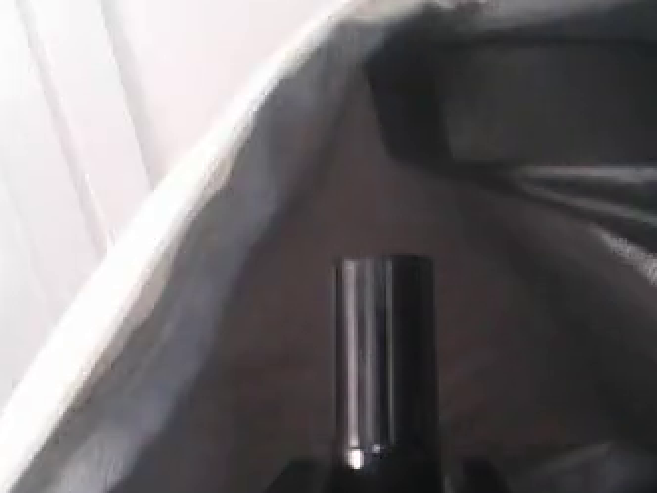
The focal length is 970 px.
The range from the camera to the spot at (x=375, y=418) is 113 millimeters.
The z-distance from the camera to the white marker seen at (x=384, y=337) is 114 millimeters.
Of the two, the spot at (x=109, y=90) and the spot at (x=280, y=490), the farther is the spot at (x=109, y=90).
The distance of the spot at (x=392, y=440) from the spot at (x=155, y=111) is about 466 millimeters.
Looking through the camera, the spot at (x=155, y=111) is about 555 millimeters away.
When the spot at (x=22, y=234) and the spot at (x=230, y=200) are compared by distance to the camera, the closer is the spot at (x=230, y=200).
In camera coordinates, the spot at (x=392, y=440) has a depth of 112 millimeters.
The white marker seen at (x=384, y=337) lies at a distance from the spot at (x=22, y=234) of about 459 millimeters.
